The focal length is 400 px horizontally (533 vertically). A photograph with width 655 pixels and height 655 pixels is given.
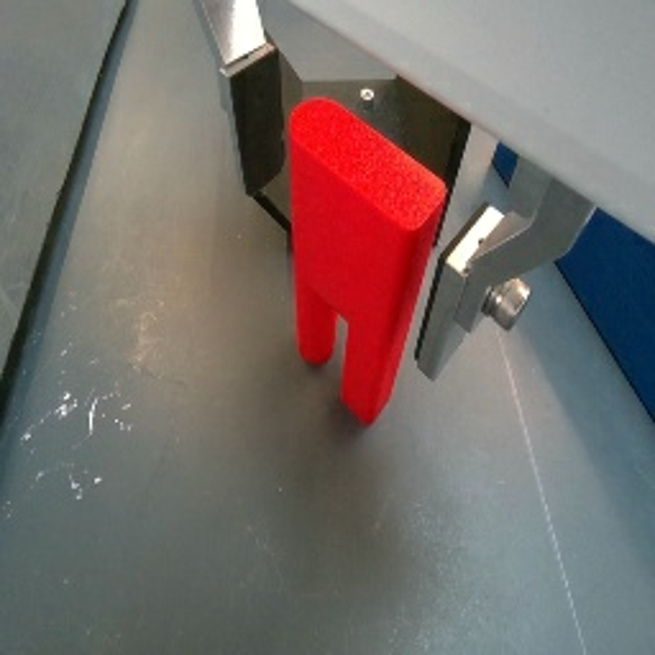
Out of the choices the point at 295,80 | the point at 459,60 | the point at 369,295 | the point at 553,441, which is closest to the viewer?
the point at 459,60

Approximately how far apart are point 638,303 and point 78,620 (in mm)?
267

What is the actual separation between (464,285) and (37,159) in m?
0.246

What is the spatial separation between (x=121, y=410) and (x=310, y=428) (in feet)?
0.300

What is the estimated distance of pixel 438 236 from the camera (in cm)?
23.4

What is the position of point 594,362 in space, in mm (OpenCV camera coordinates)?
(144, 14, 207)

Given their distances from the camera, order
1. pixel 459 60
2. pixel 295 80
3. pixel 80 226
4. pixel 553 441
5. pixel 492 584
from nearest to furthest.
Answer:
pixel 459 60
pixel 492 584
pixel 553 441
pixel 80 226
pixel 295 80

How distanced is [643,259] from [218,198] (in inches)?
8.94

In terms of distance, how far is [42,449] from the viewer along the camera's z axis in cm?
18.3

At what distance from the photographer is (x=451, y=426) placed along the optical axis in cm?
19.1

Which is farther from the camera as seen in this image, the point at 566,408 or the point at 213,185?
the point at 213,185

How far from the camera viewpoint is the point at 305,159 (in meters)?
0.123

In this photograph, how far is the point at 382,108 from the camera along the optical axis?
281 millimetres

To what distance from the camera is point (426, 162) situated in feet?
0.756

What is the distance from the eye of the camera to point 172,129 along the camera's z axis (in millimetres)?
278

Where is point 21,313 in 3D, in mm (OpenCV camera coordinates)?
(-152, -5, 201)

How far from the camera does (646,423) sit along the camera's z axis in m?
0.193

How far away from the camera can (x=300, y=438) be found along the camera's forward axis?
0.614ft

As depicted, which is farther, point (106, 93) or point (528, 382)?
point (106, 93)

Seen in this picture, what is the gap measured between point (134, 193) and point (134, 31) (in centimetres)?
14.8

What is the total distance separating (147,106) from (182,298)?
0.139 metres

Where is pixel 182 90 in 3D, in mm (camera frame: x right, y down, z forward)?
(-103, -133, 297)

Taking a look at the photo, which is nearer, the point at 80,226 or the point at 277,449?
the point at 277,449
